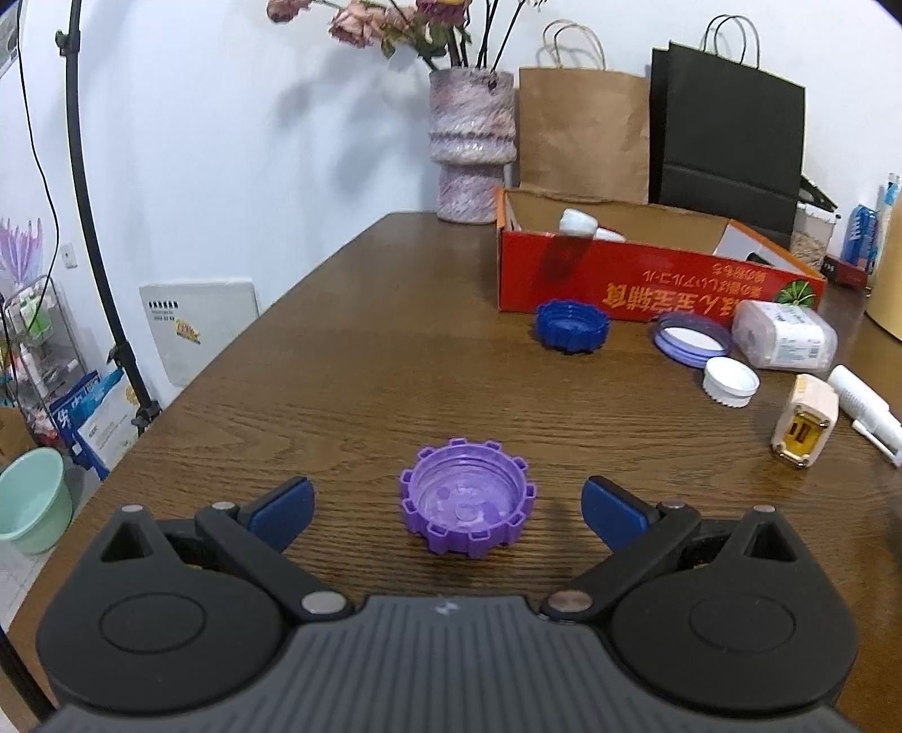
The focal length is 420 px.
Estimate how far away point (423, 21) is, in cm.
42.9
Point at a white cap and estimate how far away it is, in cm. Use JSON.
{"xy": [729, 382], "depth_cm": 23.0}
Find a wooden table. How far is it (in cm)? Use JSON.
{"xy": [349, 372], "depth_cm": 27.3}
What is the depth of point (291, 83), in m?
0.604
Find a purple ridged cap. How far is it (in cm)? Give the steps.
Location: (467, 503)
Edge pixels: (400, 491), (533, 504)
Apparent size = √((533 - 400)² + (504 - 491)²) = 134 px
Real size ≈ 5.3 cm
Distance from the camera = focal length · real size / apparent size = 420 · 5.3 / 134 = 16.6 cm
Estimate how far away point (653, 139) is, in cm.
53.1
